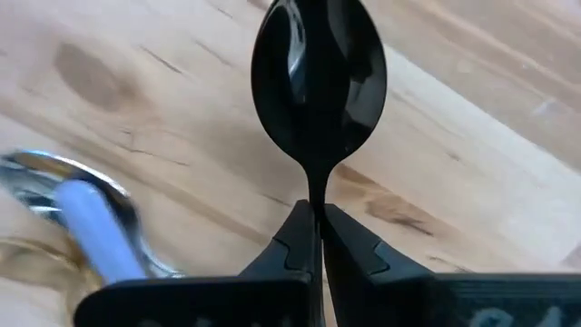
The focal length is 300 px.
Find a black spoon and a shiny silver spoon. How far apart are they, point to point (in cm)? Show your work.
Black spoon: pixel (320, 74), depth: about 9.1 cm
Shiny silver spoon: pixel (51, 183), depth: about 11.9 cm
Offset across the image: about 11.4 cm
Depth offset = 11.9 - 9.1 = 2.8 cm
Distance = sqrt(offset across the image^2 + depth offset^2) = sqrt(11.4^2 + 2.8^2) = 11.7 cm
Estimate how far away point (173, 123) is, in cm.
11.6
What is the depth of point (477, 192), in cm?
12.0
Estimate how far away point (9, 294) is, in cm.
14.2
